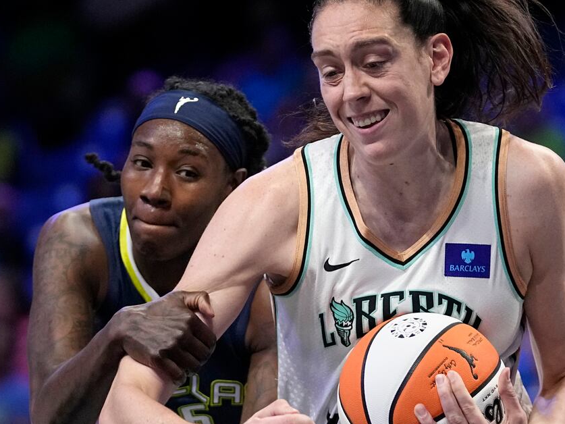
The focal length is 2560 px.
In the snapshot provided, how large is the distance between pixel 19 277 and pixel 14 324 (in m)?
1.02

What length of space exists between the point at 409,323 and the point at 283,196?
0.48 m

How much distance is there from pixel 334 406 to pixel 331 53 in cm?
78

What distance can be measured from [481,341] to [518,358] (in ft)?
1.85

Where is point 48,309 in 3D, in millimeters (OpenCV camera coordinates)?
(-525, 219, 5740)

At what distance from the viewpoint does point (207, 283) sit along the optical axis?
16.0 feet

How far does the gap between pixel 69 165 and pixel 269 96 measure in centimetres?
179

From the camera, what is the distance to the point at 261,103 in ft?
63.6

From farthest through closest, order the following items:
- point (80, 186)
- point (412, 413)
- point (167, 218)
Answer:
point (80, 186)
point (167, 218)
point (412, 413)

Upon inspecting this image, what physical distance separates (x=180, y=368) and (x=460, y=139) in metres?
0.86

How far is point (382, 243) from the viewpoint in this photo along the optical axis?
5.00m

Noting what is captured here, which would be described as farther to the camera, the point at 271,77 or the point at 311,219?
the point at 271,77

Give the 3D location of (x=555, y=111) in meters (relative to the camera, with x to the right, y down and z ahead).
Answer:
(2.02, -0.75, 18.86)

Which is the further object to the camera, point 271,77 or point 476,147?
point 271,77

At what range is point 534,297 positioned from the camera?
16.5ft

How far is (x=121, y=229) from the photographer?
589cm

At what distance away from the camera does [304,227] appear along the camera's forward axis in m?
4.99

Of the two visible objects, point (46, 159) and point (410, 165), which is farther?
point (46, 159)

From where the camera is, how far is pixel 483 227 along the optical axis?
4952 mm

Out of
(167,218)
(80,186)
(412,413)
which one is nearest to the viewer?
(412,413)

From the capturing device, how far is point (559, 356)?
5135 millimetres

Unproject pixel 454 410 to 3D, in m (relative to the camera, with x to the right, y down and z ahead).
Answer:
(0.29, 0.34, 4.33)

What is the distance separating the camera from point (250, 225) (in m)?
4.88
